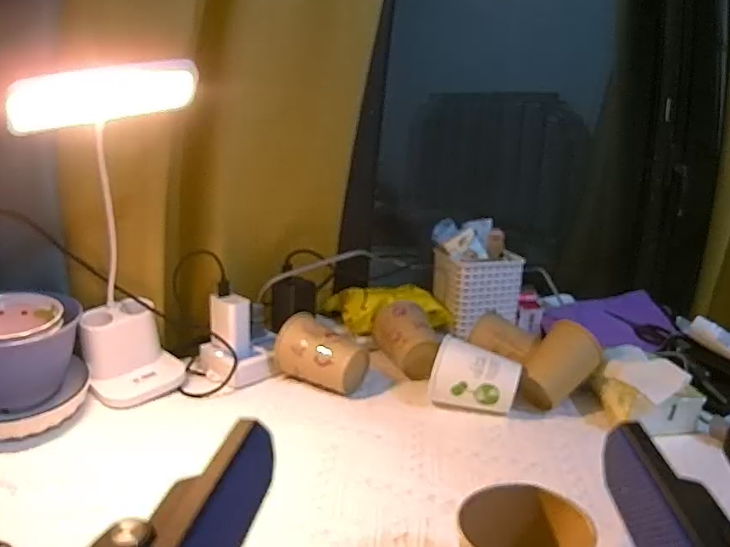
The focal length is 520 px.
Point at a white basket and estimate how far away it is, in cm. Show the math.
Pixel: (473, 287)
Opposite edges: (434, 292), (518, 296)
Apparent span = √((518 - 434)² + (296 - 292)²) = 84 px
True span ≈ 11.3 cm
Depth = focal length × true span / apparent span = 520 × 11.3 / 84 = 70.0 cm
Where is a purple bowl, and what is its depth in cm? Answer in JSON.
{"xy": [7, 376], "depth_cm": 32.5}
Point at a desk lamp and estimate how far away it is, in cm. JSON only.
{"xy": [120, 345], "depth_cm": 45.5}
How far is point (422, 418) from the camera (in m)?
0.50
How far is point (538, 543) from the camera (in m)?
0.27
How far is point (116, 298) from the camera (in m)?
0.47
